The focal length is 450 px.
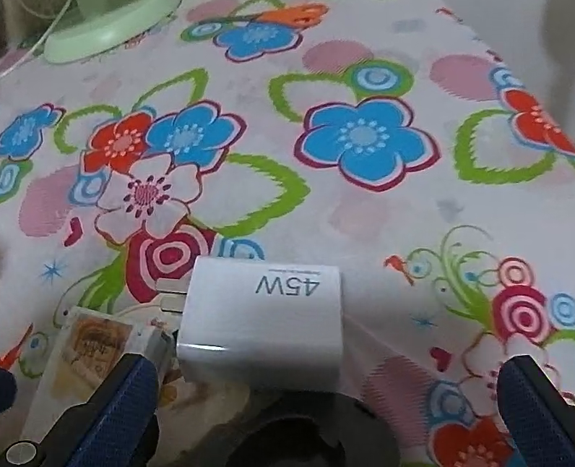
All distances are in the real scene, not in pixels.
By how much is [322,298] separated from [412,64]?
214mm

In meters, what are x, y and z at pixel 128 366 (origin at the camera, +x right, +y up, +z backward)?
(-0.040, -0.033, -0.104)

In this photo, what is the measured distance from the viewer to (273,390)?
156 millimetres

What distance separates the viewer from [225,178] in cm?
24.6

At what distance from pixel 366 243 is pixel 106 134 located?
0.210m

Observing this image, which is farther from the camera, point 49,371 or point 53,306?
point 53,306

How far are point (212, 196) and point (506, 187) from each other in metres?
0.156

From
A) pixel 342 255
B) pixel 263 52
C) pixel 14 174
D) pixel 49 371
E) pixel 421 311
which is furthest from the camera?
pixel 263 52

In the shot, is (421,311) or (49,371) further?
(421,311)

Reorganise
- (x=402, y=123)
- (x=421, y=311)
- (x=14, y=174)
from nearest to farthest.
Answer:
(x=421, y=311) < (x=402, y=123) < (x=14, y=174)

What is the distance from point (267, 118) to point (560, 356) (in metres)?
0.214

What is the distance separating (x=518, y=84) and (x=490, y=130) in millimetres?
66

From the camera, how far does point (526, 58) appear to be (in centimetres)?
64.6

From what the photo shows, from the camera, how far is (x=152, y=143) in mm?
281

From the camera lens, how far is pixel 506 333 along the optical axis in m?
0.161

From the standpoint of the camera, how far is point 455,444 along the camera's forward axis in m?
0.139

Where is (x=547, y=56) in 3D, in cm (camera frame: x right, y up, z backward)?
(44.9, 31.4, -64.0)

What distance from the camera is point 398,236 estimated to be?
0.202 m

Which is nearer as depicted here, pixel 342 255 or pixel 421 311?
pixel 421 311

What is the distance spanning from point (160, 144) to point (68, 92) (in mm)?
163

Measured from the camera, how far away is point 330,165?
23.8cm

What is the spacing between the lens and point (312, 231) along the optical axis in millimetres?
212

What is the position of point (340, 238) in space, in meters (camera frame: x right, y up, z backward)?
(0.025, -0.002, -0.207)
